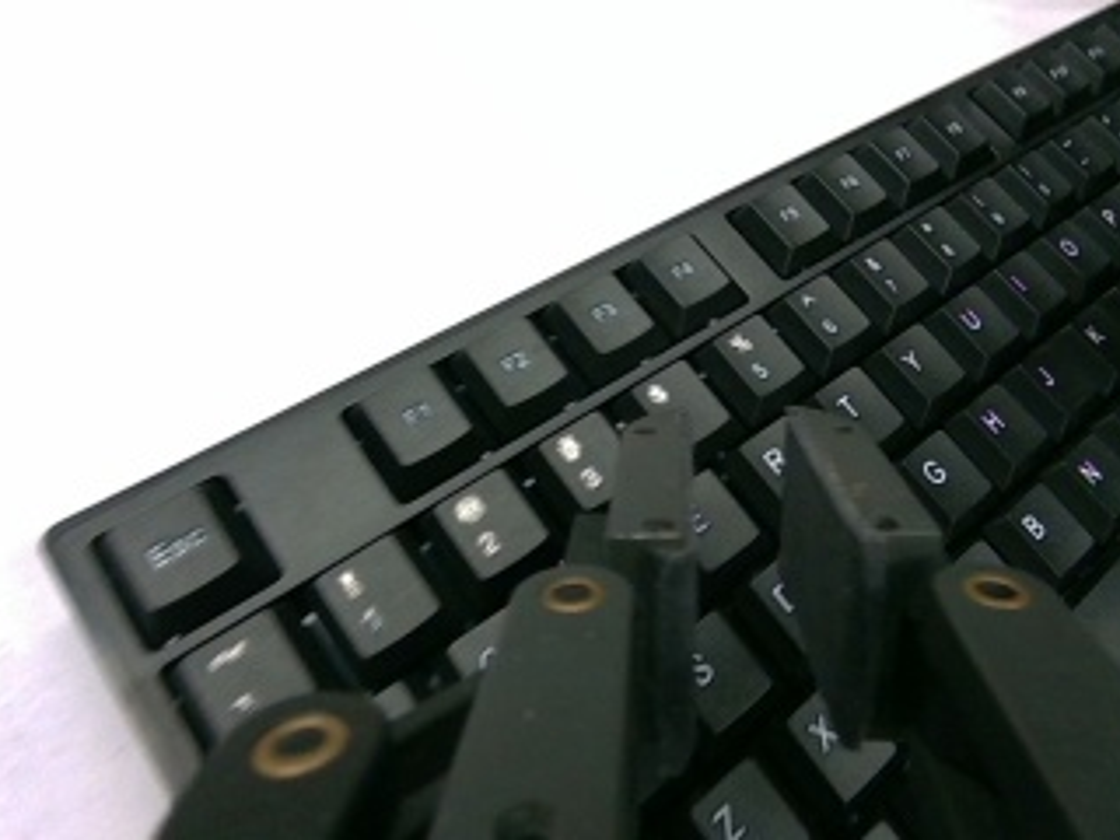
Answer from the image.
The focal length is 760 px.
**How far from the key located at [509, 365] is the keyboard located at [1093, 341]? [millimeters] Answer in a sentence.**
Measured point to point, the keyboard located at [1093, 341] and the key located at [509, 365] are 122 millimeters apart.

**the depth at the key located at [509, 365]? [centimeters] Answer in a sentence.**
Measured from the camera, the key located at [509, 365] is 12.9 centimeters away.

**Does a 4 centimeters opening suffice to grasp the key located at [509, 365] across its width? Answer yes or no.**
yes

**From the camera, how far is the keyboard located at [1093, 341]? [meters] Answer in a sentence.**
The distance between the lens and the keyboard located at [1093, 341] is 0.161 meters.

